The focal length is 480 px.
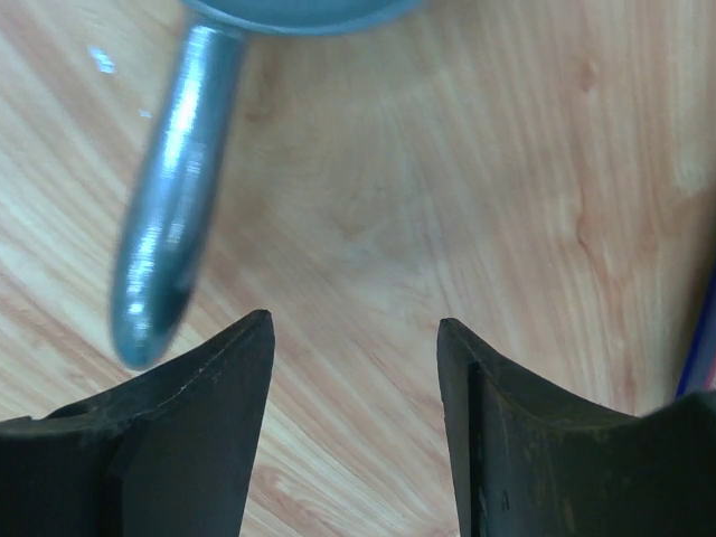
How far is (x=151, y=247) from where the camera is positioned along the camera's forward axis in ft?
0.36

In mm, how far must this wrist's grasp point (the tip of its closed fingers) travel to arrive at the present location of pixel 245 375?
41

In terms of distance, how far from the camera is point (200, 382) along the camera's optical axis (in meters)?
0.09

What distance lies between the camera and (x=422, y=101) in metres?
0.14

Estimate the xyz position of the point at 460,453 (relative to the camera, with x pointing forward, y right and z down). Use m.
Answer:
(0.106, 0.023, 0.041)

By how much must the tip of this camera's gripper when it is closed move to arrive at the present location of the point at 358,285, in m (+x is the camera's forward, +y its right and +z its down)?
(0.031, 0.002, -0.011)

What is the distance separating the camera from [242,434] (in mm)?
115

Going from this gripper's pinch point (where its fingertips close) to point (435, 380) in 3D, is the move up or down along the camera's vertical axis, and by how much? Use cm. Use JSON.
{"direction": "down", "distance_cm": 3.4}

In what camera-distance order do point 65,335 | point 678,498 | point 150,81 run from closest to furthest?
point 678,498
point 150,81
point 65,335

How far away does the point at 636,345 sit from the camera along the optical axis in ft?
0.76

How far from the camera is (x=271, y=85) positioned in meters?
0.14

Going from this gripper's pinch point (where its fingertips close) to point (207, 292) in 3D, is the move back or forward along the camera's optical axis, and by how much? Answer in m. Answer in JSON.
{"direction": "forward", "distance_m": 0.021}

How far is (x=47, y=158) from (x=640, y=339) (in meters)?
0.25

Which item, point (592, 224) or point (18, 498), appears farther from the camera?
point (592, 224)

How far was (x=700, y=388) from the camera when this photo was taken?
203mm

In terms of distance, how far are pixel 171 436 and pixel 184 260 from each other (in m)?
0.05

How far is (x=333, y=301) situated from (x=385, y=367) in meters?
0.04

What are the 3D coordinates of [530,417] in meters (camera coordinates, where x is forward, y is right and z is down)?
(0.066, 0.024, 0.021)

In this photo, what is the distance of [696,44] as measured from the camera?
0.486 feet

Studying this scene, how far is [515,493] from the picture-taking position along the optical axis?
66mm

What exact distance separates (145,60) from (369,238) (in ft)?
0.28

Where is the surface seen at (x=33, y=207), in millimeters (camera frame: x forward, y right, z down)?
(143, -96, -18)

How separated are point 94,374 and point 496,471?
0.533ft

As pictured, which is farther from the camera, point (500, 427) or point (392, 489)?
point (392, 489)

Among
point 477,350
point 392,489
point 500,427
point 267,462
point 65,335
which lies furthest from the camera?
point 392,489

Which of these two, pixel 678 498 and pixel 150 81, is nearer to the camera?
pixel 678 498

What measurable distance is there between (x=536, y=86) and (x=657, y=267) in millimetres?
108
